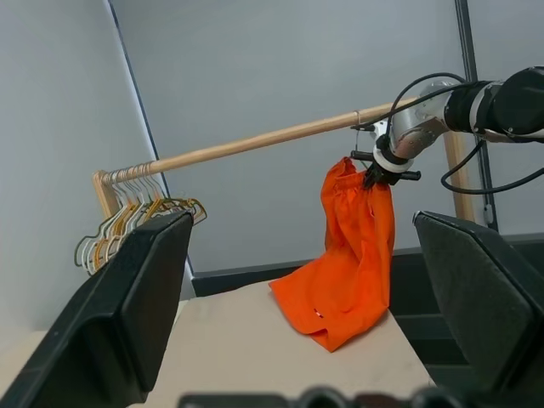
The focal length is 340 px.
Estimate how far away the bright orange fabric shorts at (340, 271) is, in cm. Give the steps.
Actual span ≈ 26.8 cm
Edges: (308, 334), (386, 185)
Span in pixels = √((386 - 308)² + (334 - 185)²) = 168 px
Depth = focal length · actual span / span in pixels = 340 · 26.8 / 168 = 54.2 cm
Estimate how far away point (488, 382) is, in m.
0.071
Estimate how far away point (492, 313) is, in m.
0.070
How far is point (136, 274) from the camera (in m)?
0.067
